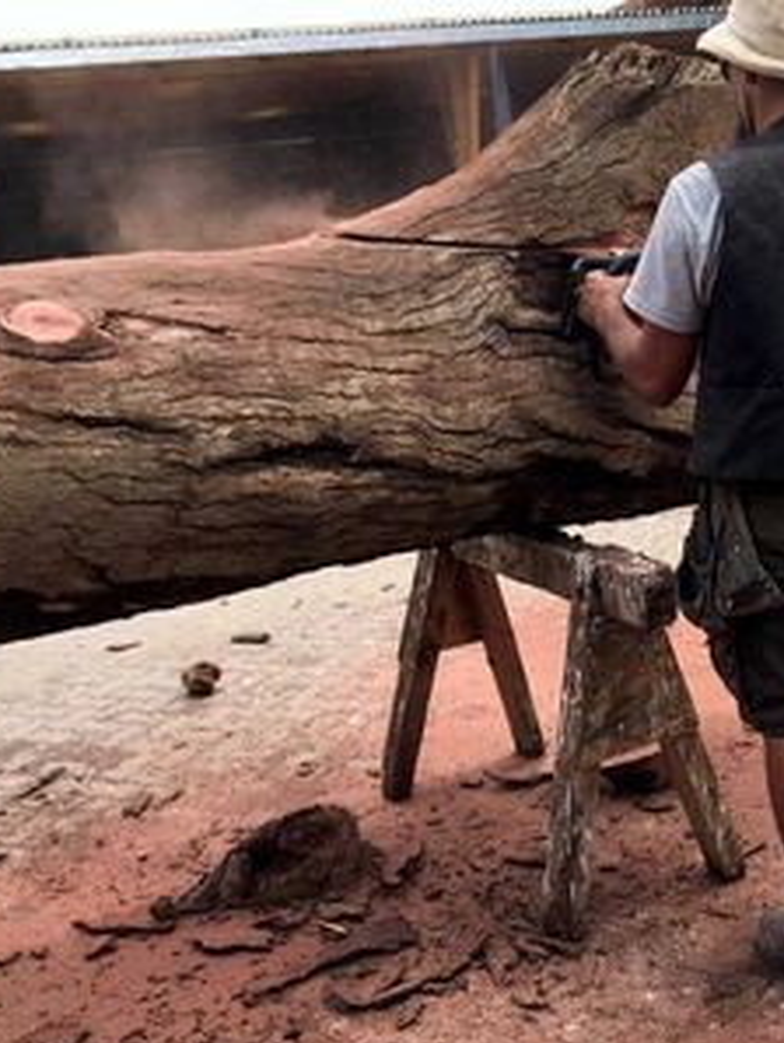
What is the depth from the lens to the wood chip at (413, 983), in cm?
284.4
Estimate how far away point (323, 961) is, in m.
2.967
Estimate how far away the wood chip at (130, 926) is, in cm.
322.1
